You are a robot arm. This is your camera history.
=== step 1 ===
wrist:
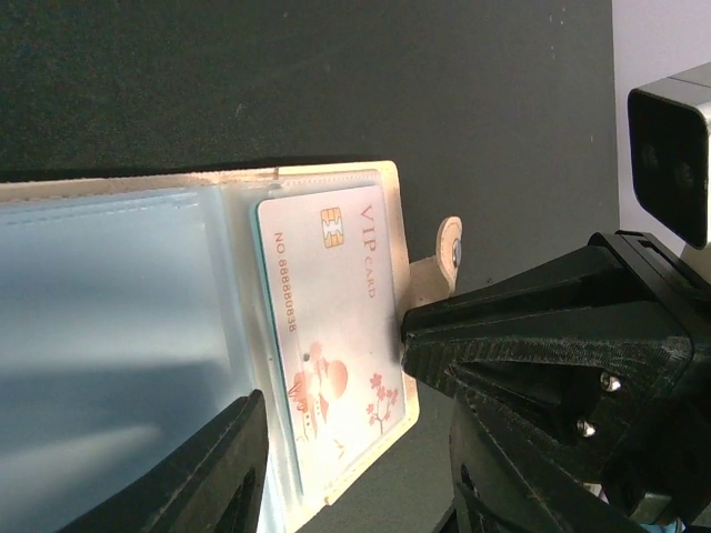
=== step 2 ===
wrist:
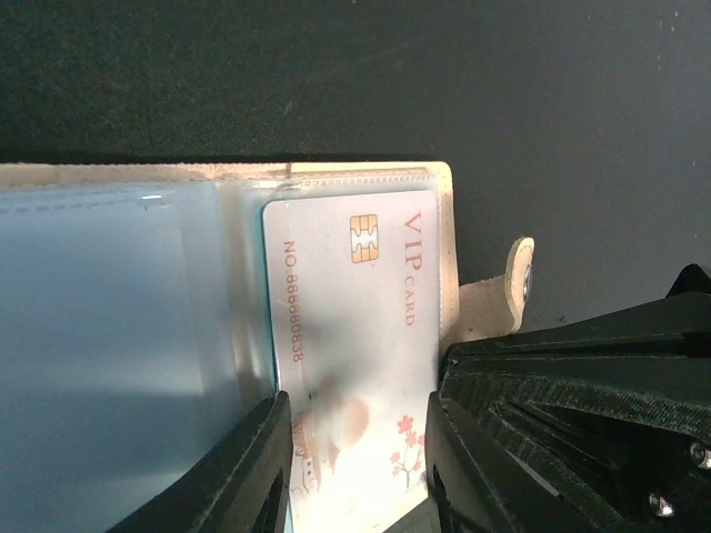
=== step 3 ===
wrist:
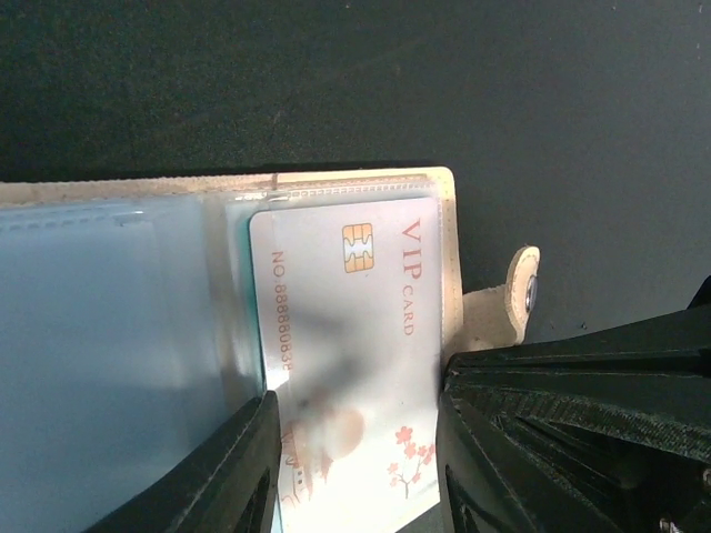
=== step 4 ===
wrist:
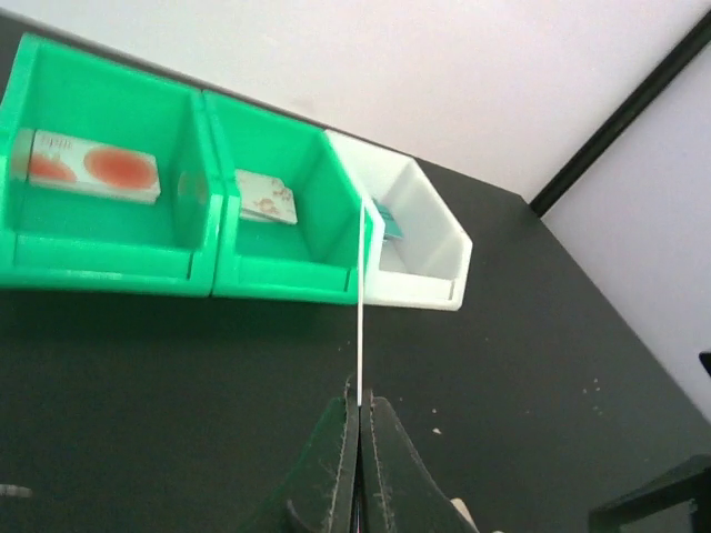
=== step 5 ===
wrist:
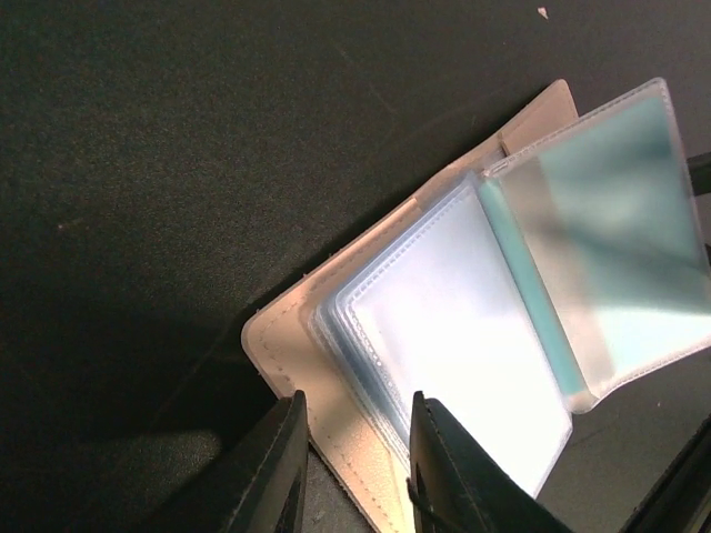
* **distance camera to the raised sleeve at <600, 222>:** 12.8 cm.
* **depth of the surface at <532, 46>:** 16.0 cm.
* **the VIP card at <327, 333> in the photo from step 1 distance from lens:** 12.8 cm.
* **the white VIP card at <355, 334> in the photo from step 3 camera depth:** 10.7 cm.
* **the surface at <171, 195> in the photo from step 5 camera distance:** 8.4 cm.
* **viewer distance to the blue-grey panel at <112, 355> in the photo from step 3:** 7.6 cm.
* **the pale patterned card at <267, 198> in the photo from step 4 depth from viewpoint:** 41.2 cm.
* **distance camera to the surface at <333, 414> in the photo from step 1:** 13.1 cm.
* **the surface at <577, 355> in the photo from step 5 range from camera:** 14.5 cm.
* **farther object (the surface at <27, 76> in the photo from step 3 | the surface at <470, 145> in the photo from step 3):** The surface at <470, 145> in the photo from step 3.
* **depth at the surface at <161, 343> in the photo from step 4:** 27.5 cm.
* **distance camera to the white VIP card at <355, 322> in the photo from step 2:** 10.8 cm.
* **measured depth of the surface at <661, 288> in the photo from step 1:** 14.0 cm.
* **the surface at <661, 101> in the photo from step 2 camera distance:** 28.5 cm.
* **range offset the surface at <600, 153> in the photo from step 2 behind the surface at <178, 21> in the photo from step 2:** 14.1 cm.
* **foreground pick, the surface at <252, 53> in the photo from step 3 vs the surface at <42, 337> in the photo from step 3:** The surface at <42, 337> in the photo from step 3.
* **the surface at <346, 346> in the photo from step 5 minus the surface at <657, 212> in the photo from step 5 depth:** -2.5 cm.
